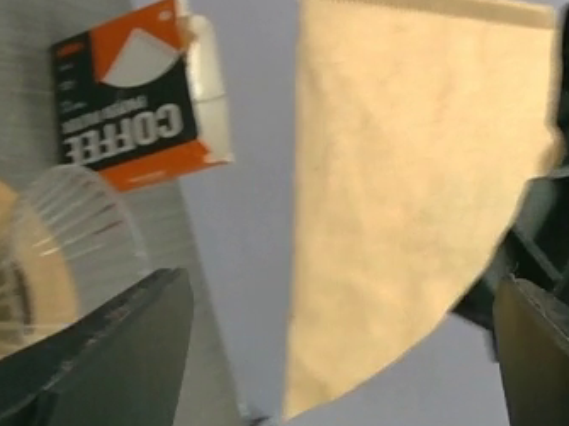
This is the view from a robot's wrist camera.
Please give distance of the point at column 163, row 41 from the point at column 498, row 143. Measure in cm.
44.8 centimetres
Give the depth of the point at column 540, row 143 relative to the camera. Measure in cm.
23.2 centimetres
What distance separates the point at column 359, row 151 from the point at column 540, row 143? Measure in cm.
8.2 centimetres
Say the depth of the point at column 359, row 151. Measure in cm.
18.2 centimetres
I need the actual distance from the point at column 231, row 287 to the point at column 2, row 420, not the on-screen one. Measure in cm.
81.3 centimetres
